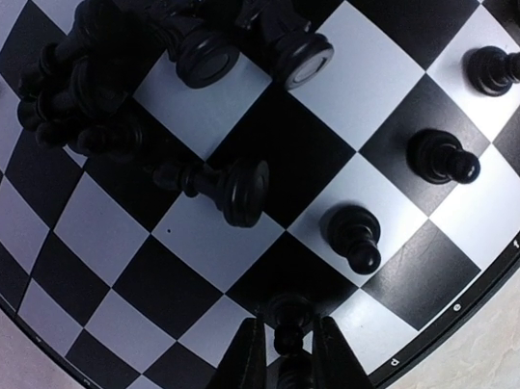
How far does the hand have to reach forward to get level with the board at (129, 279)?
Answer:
about 1.7 cm
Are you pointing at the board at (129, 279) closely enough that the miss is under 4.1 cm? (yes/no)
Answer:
no
